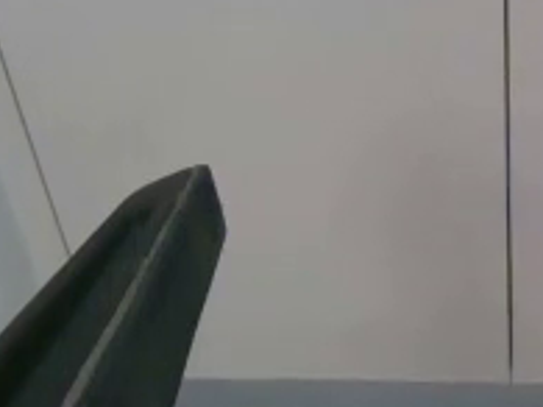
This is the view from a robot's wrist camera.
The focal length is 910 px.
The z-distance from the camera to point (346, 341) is 0.888 m.
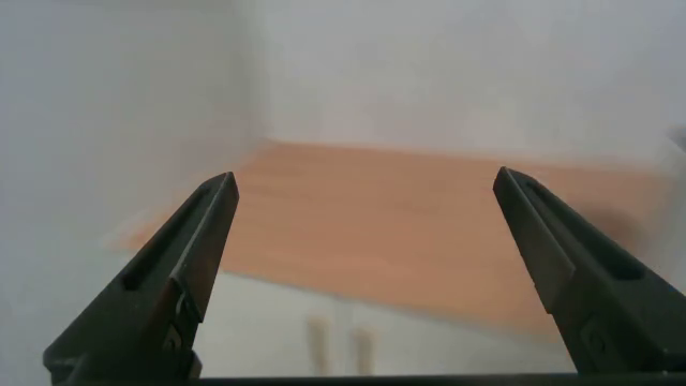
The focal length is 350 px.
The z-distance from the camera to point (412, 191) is 0.727 m.
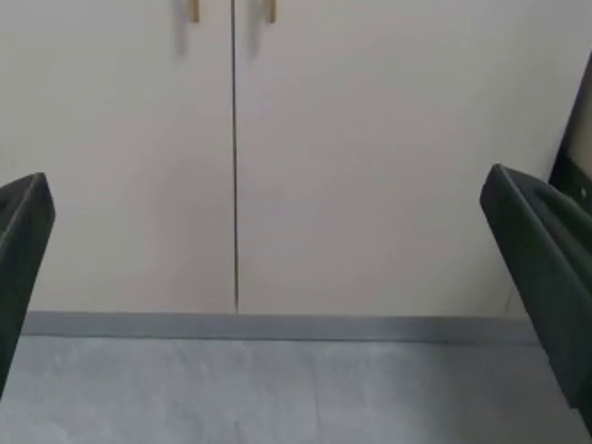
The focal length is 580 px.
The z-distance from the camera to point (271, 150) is 0.737 m.
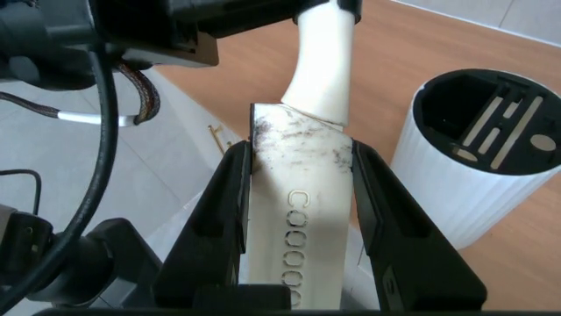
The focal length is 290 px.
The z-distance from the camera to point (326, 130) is 0.170 m.
